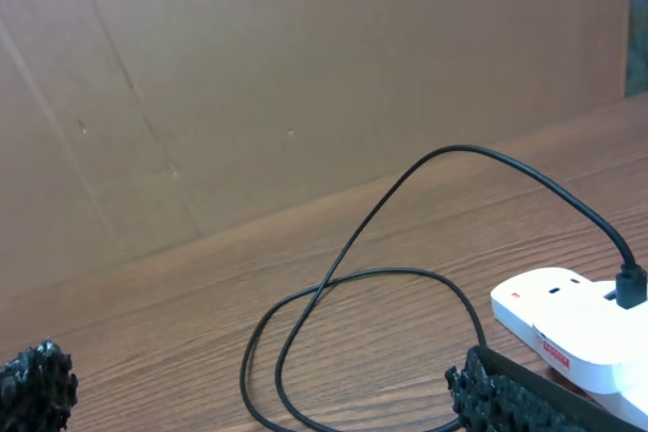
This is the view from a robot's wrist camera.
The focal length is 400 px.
(1) How far ahead, along the approach direction, is the white adapter seen at x=600, y=341 from the gripper fingers?
A) 148 millimeters B) 95 millimeters C) 229 millimeters D) 356 millimeters
Solution: B
(2) How far sideways must you move the gripper to be aligned with the white adapter seen at x=600, y=341?
A) 177 millimeters to the right B) 177 millimeters to the left
Solution: A
